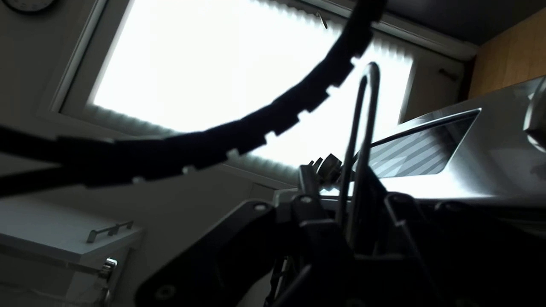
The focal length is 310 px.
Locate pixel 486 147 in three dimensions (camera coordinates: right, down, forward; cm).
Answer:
(18.1, -0.6, 26.8)

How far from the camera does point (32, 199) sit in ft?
4.204

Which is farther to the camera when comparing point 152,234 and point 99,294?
point 152,234

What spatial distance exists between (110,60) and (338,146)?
1.270 metres

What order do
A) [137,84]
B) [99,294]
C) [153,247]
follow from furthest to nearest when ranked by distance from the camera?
[137,84] → [153,247] → [99,294]

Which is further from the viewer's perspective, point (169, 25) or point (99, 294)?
point (169, 25)

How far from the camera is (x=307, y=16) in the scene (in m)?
1.818

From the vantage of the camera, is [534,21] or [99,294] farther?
[534,21]

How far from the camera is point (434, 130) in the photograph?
1.270 feet

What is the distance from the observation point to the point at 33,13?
1448 millimetres

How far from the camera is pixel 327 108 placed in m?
1.794

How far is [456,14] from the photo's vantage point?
1.737m

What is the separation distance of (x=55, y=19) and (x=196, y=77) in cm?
68.5

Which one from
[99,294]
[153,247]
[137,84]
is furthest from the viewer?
[137,84]

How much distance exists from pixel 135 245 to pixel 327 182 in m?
1.063

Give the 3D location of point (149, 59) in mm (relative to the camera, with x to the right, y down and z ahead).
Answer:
(-641, -487, 1602)

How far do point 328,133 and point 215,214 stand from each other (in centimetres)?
76.6

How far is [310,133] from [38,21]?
142.6cm

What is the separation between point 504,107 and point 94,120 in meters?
1.638

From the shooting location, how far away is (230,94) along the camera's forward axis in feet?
5.463

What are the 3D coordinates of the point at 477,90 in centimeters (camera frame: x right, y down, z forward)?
(113.4, -36.1, 175.5)

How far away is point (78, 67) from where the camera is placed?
1523 millimetres

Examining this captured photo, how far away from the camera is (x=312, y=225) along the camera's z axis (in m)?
0.103
